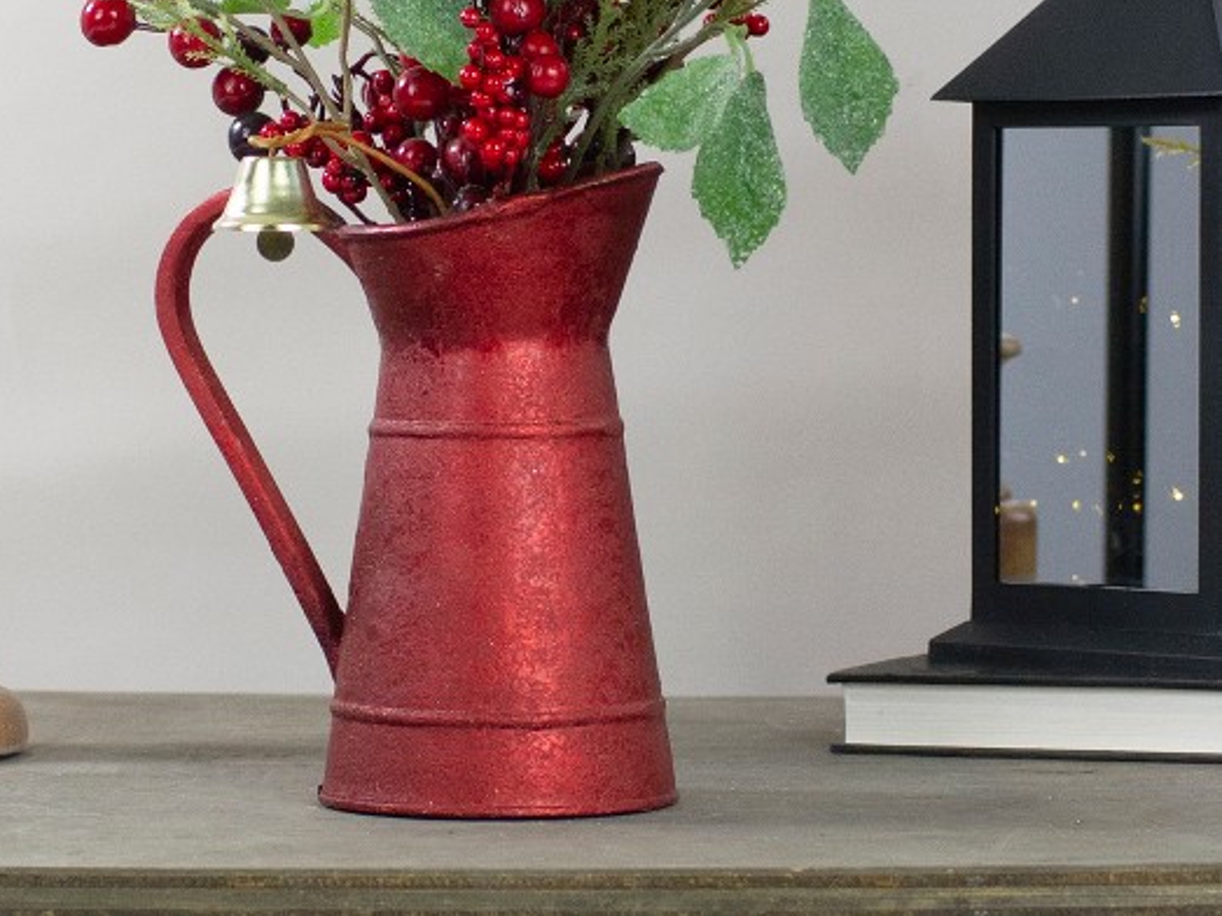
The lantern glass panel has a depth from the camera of one hundred thirty-two centimetres.
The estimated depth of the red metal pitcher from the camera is one hundred eighteen centimetres.
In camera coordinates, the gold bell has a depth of one hundred nineteen centimetres.
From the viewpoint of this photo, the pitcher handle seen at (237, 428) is one hundred twenty-three centimetres away.
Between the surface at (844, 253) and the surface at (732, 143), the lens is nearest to the surface at (732, 143).
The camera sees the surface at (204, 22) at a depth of one hundred twenty centimetres.
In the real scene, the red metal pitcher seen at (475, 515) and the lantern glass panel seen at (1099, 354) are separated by twenty-five centimetres, point to point.
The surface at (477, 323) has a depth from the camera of one hundred eighteen centimetres.
